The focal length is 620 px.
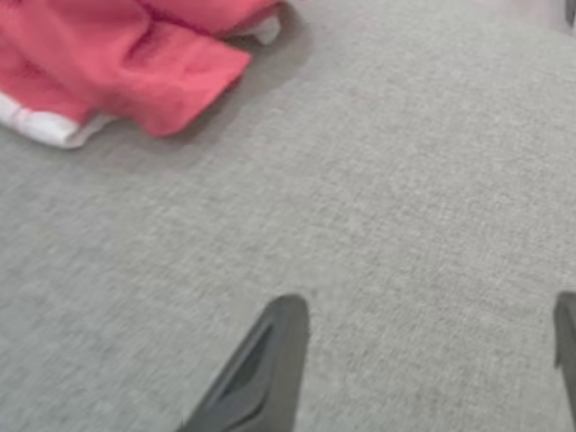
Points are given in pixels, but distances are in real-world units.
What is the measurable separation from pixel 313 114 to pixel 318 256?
0.072 m

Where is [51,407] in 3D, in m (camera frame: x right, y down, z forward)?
(-0.050, 0.042, 0.146)

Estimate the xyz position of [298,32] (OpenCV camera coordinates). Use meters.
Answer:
(0.006, -0.082, 0.291)

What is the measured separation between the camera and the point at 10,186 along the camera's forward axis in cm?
19.2

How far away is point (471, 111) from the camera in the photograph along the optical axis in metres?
0.259

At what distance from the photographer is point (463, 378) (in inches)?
6.14

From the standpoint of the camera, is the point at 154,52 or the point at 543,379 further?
the point at 154,52

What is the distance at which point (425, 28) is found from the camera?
32.8cm

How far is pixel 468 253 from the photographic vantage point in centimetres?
18.9

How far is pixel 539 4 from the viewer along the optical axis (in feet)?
5.757

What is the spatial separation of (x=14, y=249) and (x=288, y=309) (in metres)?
0.100

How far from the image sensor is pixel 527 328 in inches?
6.64

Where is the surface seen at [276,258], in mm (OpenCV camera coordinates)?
(-2, 12, 180)

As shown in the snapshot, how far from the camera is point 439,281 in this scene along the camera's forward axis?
179 millimetres

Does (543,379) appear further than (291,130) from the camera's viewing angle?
No

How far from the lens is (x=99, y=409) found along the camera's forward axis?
5.74 inches

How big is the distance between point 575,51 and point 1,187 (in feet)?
1.026

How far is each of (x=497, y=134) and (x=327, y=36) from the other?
0.308 ft

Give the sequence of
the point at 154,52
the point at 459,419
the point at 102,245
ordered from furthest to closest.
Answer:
the point at 154,52, the point at 102,245, the point at 459,419

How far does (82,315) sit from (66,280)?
12 mm

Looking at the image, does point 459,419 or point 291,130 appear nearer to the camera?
point 459,419

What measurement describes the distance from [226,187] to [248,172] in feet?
0.034

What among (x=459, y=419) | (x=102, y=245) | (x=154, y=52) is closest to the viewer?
(x=459, y=419)
